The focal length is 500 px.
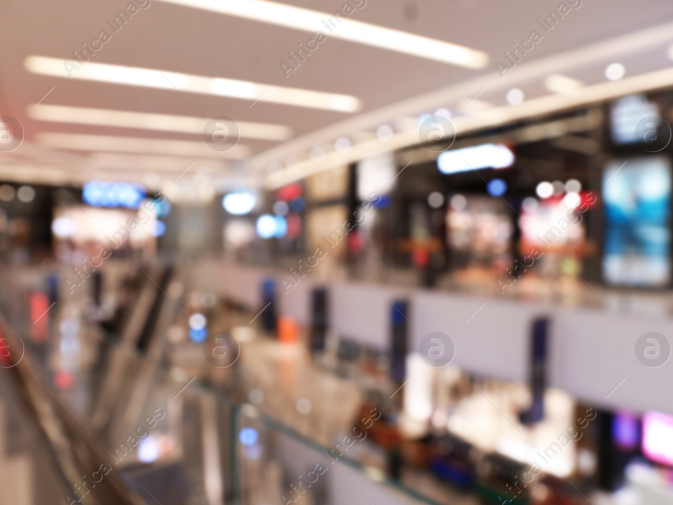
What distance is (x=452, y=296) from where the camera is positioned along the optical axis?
8625 mm

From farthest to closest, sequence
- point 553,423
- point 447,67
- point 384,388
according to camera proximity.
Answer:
point 384,388
point 553,423
point 447,67

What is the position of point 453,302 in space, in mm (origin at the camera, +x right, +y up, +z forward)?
(1991, -853, 8510)

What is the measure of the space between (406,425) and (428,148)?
7978 mm

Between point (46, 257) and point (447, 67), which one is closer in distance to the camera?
point (447, 67)

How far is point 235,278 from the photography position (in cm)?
1549

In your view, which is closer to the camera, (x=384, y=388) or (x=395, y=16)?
(x=395, y=16)

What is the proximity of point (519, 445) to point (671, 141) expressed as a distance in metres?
8.21

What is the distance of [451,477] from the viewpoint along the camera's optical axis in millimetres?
6819

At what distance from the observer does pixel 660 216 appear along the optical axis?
29.1 feet

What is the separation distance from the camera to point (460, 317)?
8.34 meters

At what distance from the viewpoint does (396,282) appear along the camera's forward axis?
10308 millimetres

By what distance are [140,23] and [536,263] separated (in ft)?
28.4

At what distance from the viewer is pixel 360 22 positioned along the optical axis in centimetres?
604

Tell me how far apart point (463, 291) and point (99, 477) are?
744 centimetres

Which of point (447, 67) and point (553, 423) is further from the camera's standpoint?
point (553, 423)

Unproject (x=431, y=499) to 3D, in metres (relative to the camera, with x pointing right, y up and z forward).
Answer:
(0.22, -0.57, 1.17)

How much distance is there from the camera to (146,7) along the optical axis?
540 centimetres

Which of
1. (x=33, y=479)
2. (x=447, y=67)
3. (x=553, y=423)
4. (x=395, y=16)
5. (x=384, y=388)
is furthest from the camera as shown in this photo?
(x=384, y=388)

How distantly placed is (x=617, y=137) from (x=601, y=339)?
4608mm

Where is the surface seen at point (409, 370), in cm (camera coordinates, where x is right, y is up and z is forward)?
(217, -353, 1500)

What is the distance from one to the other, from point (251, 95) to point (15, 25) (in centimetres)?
401

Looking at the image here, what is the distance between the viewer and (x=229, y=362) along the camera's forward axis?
14.9m
